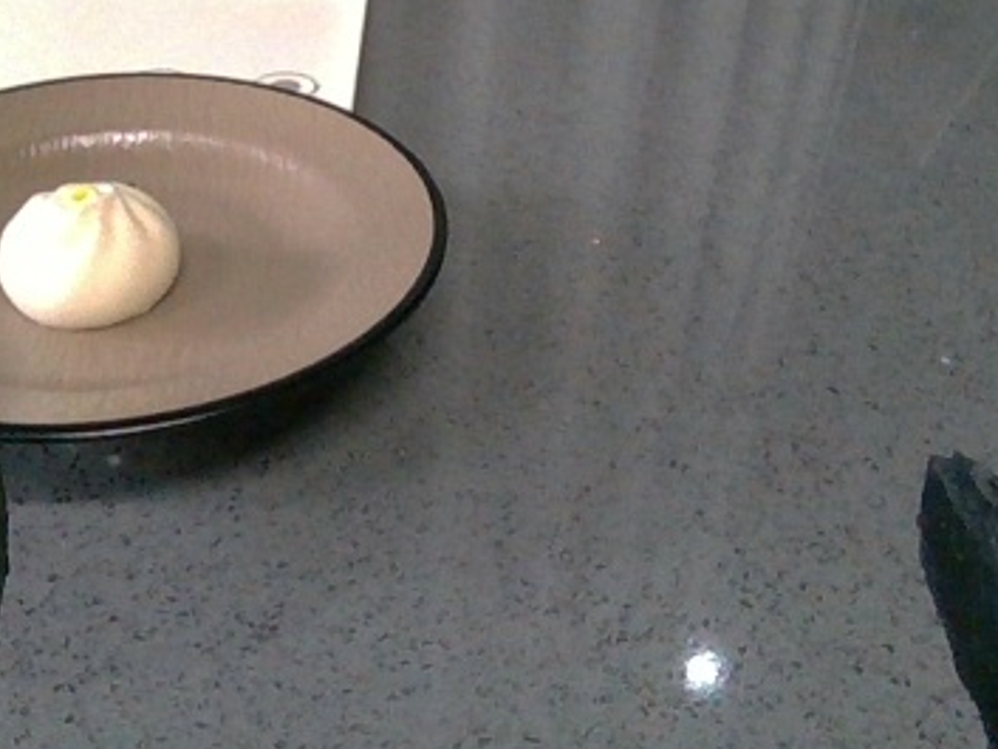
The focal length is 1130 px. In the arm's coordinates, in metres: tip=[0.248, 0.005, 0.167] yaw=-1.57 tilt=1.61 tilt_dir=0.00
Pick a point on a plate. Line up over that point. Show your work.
Plate: pixel (292, 250)
Spot straight below the gripper: below the picture
Gap right in the picture: about -0.031 m
Gap up in the picture: about 0.268 m
Picture right, in the arm's axes = (cos(yaw), sin(yaw)) = (cos(-1.57), sin(-1.57)) = (0.001, -1.000)
Picture up, in the arm's axes = (-sin(yaw), cos(yaw)) = (1.000, 0.001)
Move = gap right * picture right + gap up * picture up = -0.031 * (0.001, -1.000) + 0.268 * (1.000, 0.001) = (0.268, 0.031) m
Goal = tip + move = (0.248, 0.005) + (0.268, 0.031) = (0.516, 0.036) m
Length of the move = sqrt(0.268^2 + 0.031^2) = 0.270 m
Lined up before the move (within 0.02 m)? 0.270 >= 0.02, so no
